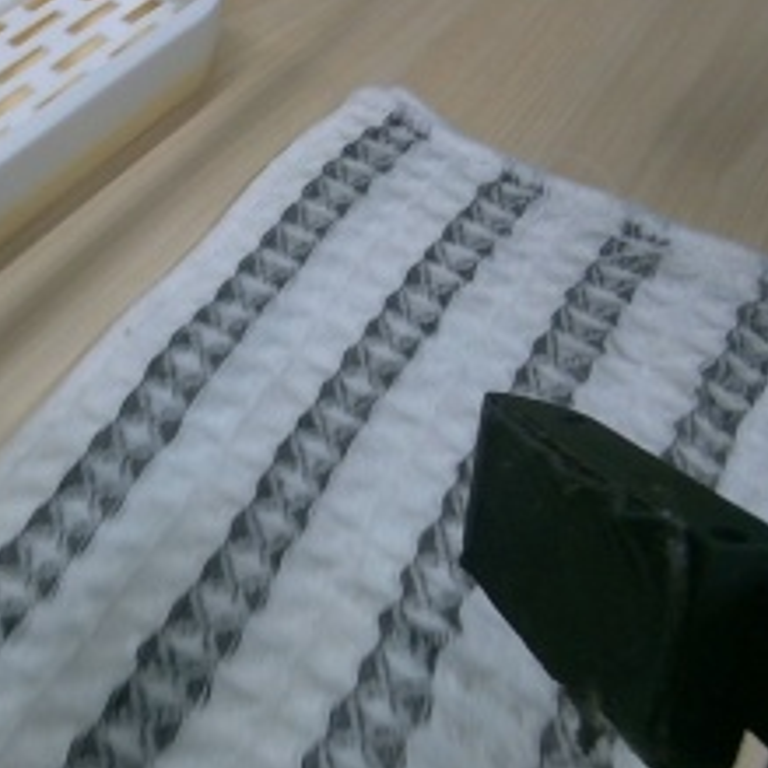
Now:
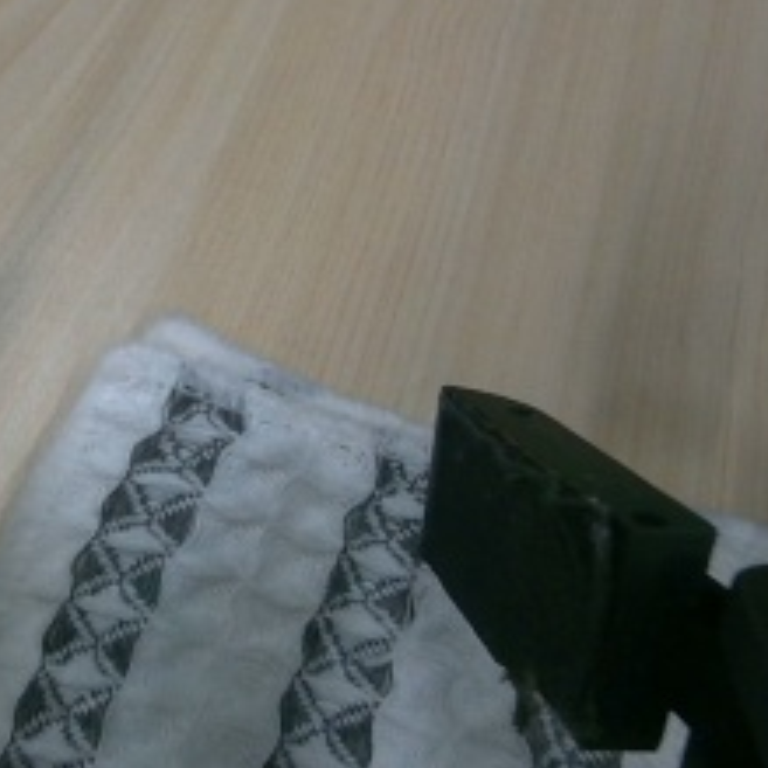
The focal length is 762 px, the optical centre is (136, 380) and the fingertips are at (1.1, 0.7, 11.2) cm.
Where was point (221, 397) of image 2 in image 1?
[417, 124]
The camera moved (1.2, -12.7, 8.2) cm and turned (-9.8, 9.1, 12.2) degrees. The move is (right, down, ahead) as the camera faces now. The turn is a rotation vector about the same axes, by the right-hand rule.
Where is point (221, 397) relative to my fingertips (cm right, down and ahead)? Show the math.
In image 1: (417, 124)
Lens distortion: small
Corrected for the turn = (417, 124) rotated by (9.8, -9.1, -12.2) degrees = (228, -61)
Shift in y = -61 - 397 = -458 px
Pixels from centre = -61 - 380 = -441 px
Depth = (focal length · move down - pixels from centre · move ahead) / shift = (762 · (-12.7) - (-441) · 8.2) / (-458) = (-9677.4 - (-3616.2)) / (-458) = -6061.2 / (-458) = 13.2 cm
Right of the camera = (x - centre x) · depth / focal length = (221 - 136) · 13.2 / 762 = 1.5 cm
Down from the camera = (y - centre y) · depth / focal length = (397 - 380) · 13.2 / 762 = 0.3 cm
From the fingertips = (right, down, depth) - fingertips = (1.5, 0.3, 13.2) - (1.1, 0.7, 11.2) = (0.4, -0.4, 2.0) cm
Between the fingers? no
